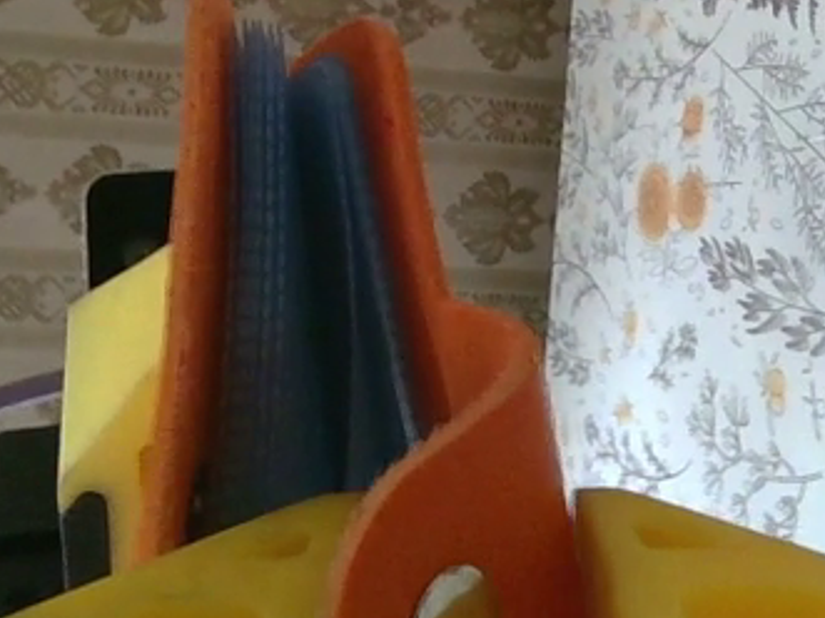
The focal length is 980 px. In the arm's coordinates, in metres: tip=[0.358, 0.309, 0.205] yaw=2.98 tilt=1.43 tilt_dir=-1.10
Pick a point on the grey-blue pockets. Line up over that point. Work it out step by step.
Grey-blue pockets: at (292, 292)
Where the gripper would land: right of the picture
Error right in the picture ~ -0.002 m
Error up in the picture ~ 0.024 m
Picture right, in the arm's axes = (cos(yaw), sin(yaw)) = (cos(2.98), sin(2.98)) = (-0.987, 0.161)
Picture up, in the arm's axes = (-sin(yaw), cos(yaw)) = (-0.161, -0.987)
Move = error right * picture right + error up * picture up = -0.002 * (-0.987, 0.161) + 0.024 * (-0.161, -0.987) = (-0.002, -0.024) m
New position = tip + move = (0.358, 0.309) + (-0.002, -0.024) = (0.356, 0.285) m
Length of the move = sqrt((-0.002)**2 + (-0.024)**2) = 0.024 m
Lined up before the move (within 0.02 m)? 0.024 >= 0.02, so no
